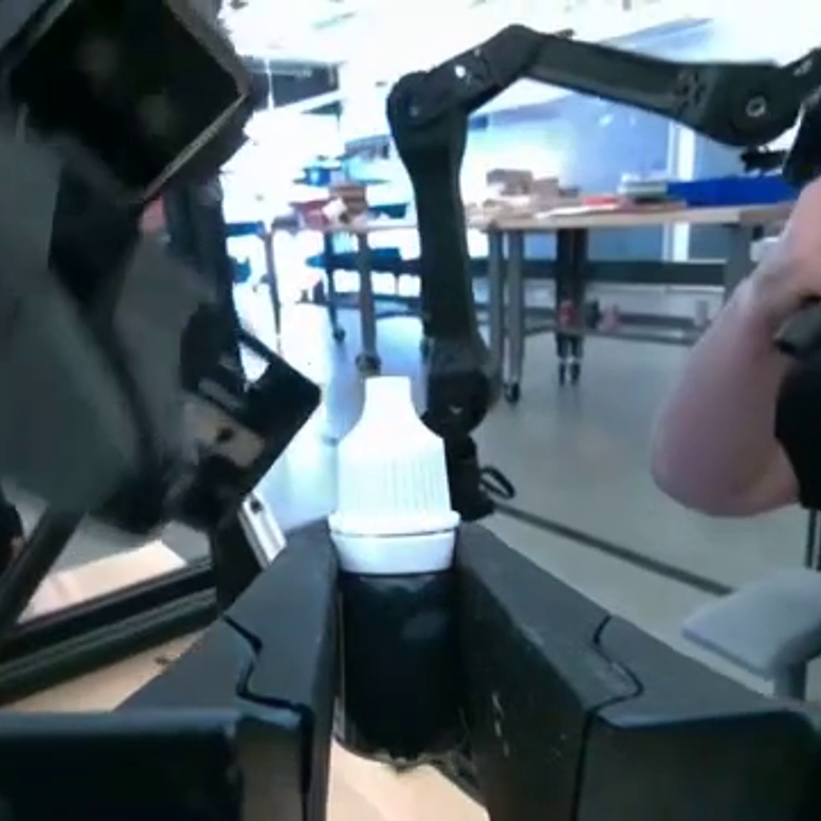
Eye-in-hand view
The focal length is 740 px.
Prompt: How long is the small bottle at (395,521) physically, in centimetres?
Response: Probably 5.0 centimetres.

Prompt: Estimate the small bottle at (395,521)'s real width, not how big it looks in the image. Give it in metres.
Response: About 0.014 metres, judging by the image.

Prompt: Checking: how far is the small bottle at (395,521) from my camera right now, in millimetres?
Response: Maybe 92 millimetres.

